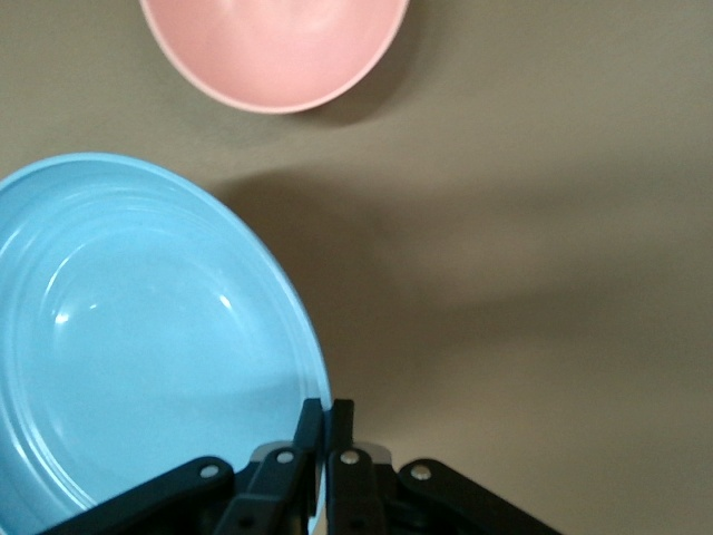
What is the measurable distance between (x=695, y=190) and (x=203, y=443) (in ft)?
1.00

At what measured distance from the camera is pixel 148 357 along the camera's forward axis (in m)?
0.17

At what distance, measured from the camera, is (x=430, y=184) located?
27.5 centimetres

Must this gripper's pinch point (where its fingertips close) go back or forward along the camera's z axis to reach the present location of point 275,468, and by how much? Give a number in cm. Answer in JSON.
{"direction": "back", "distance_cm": 5.1}

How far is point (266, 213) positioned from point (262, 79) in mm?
84

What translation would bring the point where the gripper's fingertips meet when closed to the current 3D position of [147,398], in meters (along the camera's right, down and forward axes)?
(-0.077, -0.006, 0.014)

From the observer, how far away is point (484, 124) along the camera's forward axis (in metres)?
0.26

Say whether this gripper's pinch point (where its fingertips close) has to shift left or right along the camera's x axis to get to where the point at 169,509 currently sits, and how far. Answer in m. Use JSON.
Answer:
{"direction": "left", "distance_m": 0.032}

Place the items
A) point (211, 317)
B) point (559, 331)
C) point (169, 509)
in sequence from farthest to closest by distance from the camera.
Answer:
point (559, 331) > point (211, 317) > point (169, 509)

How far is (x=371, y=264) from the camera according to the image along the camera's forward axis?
0.29 meters

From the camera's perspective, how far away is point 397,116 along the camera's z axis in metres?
0.27

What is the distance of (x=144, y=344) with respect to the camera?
0.573ft

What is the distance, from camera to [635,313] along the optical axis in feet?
0.92

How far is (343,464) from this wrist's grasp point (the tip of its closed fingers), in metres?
0.05

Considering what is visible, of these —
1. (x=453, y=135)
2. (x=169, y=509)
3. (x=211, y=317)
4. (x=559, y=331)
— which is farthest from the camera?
(x=559, y=331)

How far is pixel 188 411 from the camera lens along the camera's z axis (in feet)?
0.58

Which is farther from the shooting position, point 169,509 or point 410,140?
point 410,140

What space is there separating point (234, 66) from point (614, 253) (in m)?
0.26

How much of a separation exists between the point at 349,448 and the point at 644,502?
314 millimetres

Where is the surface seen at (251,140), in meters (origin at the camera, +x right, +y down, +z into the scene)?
(-0.070, -0.083, 0.279)

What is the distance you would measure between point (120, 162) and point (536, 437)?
311 millimetres

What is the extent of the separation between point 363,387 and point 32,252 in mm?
218

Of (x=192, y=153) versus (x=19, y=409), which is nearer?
(x=19, y=409)

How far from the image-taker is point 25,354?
0.18 metres

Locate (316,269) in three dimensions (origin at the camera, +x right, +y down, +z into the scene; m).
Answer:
(-0.029, 0.000, 0.297)

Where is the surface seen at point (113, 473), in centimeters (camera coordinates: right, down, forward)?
(-10.5, 8.7, 18.2)

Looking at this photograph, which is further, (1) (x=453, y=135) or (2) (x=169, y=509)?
(1) (x=453, y=135)
